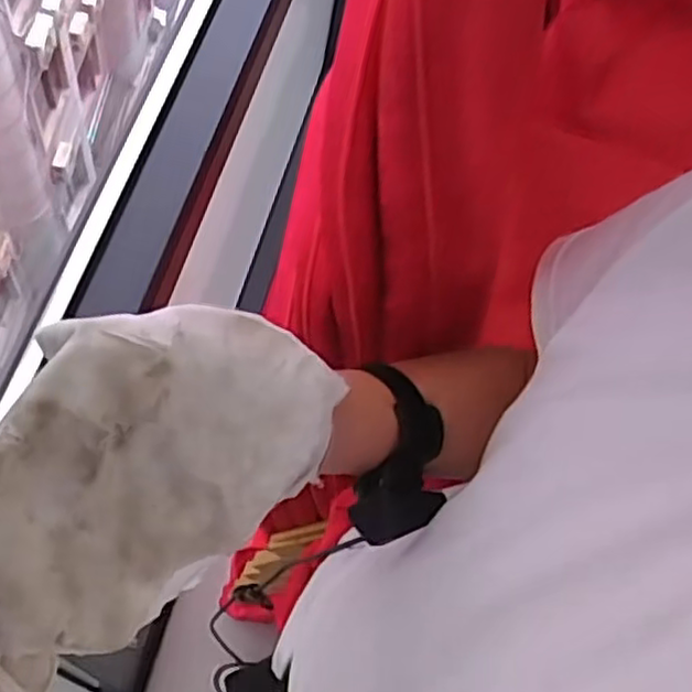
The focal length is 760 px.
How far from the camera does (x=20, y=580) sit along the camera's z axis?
29.7 cm

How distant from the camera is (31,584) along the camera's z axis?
30.2 centimetres

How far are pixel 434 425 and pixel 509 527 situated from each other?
142mm

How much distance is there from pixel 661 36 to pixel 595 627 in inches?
28.65

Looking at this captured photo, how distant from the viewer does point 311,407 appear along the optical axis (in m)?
0.42

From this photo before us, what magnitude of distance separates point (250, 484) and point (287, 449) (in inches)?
1.15

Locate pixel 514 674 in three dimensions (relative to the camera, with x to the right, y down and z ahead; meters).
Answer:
(0.067, 0.135, 0.315)

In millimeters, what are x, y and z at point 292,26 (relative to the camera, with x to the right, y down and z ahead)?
(-117, -649, 1613)

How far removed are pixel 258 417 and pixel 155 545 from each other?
0.08 metres

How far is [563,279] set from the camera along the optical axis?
0.46 metres

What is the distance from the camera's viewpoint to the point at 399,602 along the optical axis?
0.44 m

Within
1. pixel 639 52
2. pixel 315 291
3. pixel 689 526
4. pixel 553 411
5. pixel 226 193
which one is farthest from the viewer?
pixel 226 193

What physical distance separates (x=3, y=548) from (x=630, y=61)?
2.572ft

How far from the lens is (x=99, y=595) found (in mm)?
338

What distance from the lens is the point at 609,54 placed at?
32.58 inches

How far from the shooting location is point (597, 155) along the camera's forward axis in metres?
0.86

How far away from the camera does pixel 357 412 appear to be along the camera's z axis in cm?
47.4

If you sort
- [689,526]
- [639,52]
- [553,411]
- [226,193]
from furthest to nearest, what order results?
[226,193], [639,52], [553,411], [689,526]

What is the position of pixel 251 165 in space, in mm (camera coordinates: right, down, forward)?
(-241, -446, 1927)

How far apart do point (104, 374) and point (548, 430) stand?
200 millimetres

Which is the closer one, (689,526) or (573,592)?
(689,526)

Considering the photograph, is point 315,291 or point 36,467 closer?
point 36,467

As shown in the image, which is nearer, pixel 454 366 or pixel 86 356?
pixel 86 356
